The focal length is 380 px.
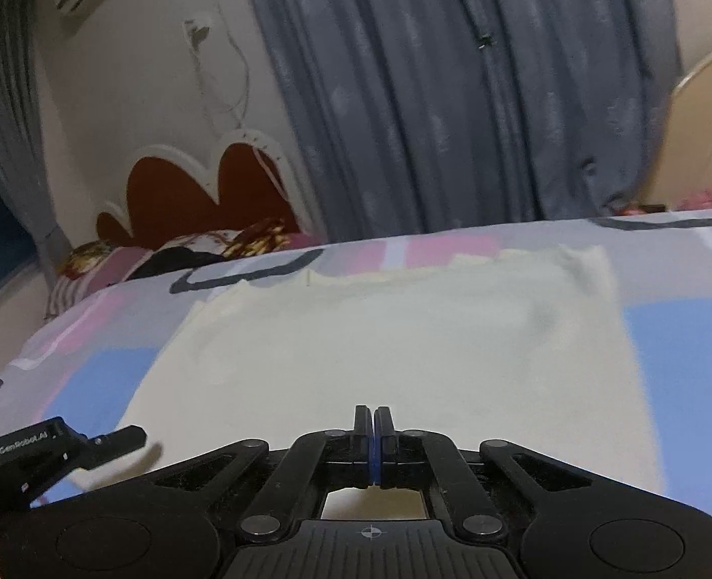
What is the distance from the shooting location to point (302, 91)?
3.800 ft

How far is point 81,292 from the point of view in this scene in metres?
1.319

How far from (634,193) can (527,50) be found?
21.53 inches

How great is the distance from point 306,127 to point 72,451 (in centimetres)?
125.3

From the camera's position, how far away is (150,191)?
5.297 feet

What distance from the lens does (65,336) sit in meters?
0.513

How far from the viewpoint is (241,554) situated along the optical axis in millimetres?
45

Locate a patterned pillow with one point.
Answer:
(130,264)

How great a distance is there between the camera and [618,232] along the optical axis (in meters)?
0.318

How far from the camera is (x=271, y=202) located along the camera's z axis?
1452 millimetres

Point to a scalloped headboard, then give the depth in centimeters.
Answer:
(210, 187), 151.2 centimeters

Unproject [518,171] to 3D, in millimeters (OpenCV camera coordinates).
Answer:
(519, -394, 1099)

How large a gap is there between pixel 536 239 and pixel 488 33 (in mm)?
959

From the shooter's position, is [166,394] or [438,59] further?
[438,59]

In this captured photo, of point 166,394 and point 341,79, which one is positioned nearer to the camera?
point 166,394

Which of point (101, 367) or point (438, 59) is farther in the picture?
point (438, 59)

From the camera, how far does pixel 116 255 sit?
4.800 feet

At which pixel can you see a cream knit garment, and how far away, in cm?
(397, 349), 27.1 cm

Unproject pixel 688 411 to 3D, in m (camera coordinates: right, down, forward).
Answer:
(0.183, 0.062, 0.138)

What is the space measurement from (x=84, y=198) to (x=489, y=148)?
2.171 m

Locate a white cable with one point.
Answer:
(247, 77)
